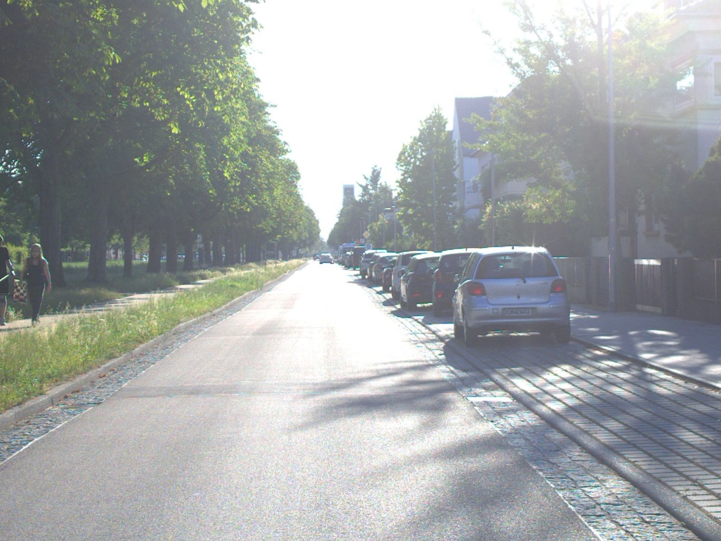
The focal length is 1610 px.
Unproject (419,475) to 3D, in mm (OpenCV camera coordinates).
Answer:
(392, 1351, 10732)

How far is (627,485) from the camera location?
1041 centimetres

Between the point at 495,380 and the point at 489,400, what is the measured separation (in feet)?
8.60

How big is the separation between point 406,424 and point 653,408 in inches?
103

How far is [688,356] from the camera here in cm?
2117

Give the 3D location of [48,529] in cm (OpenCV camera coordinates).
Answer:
(-169, 139, 873)

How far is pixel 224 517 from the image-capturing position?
904 cm

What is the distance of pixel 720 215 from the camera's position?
27652 millimetres

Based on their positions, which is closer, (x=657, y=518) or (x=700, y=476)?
(x=657, y=518)

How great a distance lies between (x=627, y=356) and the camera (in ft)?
71.9

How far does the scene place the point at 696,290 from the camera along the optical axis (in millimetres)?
29198

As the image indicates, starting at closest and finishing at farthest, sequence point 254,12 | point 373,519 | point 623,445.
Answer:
point 373,519 < point 623,445 < point 254,12

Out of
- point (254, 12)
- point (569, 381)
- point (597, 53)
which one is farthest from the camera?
point (597, 53)

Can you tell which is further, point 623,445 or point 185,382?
point 185,382

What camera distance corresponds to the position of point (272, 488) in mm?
10103

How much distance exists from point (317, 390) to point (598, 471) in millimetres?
7076

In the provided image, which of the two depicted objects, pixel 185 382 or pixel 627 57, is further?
pixel 627 57

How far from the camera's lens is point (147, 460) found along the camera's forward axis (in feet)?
38.1

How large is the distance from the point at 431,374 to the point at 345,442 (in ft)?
25.5

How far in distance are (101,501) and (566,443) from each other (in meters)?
4.53

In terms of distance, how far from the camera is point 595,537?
8487mm

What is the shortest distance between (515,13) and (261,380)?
2566 centimetres

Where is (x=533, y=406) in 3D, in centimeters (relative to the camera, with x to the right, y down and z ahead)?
(173, 135, 1616)
